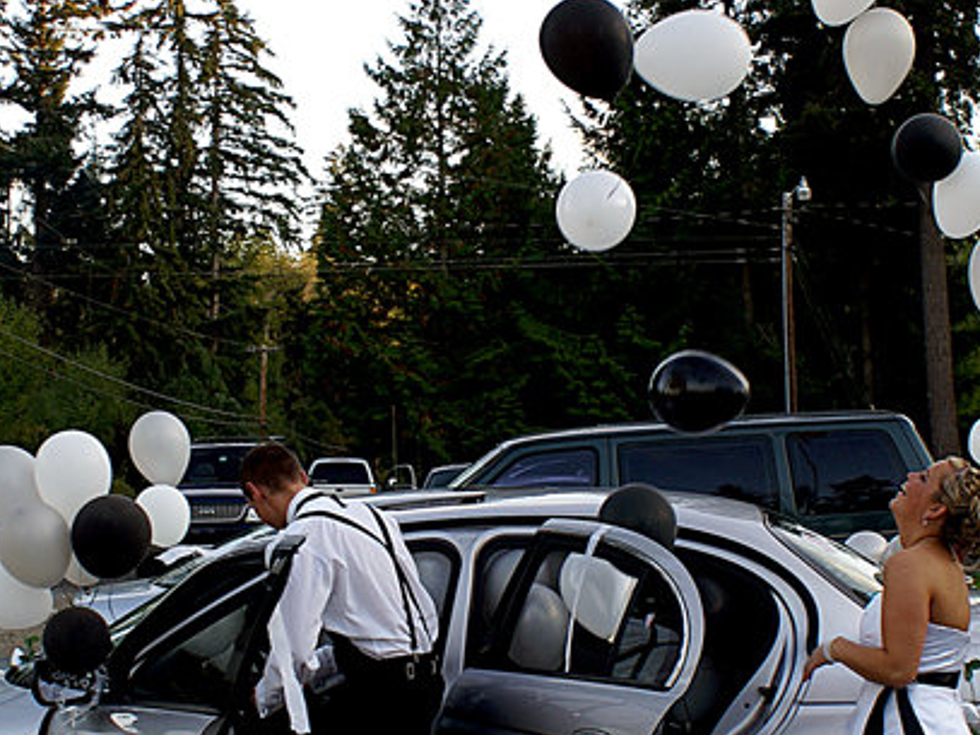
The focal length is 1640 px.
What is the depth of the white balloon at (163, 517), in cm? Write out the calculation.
Endpoints: (163, 484), (163, 551)
True size ≈ 29.8 cm
Size in pixels = 551 - 484 = 67 px
Depth = focal length · true size / size in pixels = 1640 · 29.8 / 67 = 729.4 cm
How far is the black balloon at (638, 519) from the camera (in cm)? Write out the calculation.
Endpoints: (602, 501), (678, 529)
True size ≈ 25.8 cm
Size in pixels = √((678 - 602)² + (529 - 501)²) = 81 px
Depth = focal length · true size / size in pixels = 1640 · 25.8 / 81 = 522.4 cm
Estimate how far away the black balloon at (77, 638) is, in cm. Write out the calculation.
Endpoints: (76, 604), (76, 680)
True size ≈ 23.8 cm
Size in pixels = 680 - 604 = 76 px
Depth = focal length · true size / size in pixels = 1640 · 23.8 / 76 = 513.6 cm
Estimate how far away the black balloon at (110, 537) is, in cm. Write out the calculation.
Endpoints: (110, 494), (110, 580)
True size ≈ 31.5 cm
Size in pixels = 580 - 494 = 86 px
Depth = focal length · true size / size in pixels = 1640 · 31.5 / 86 = 600.7 cm
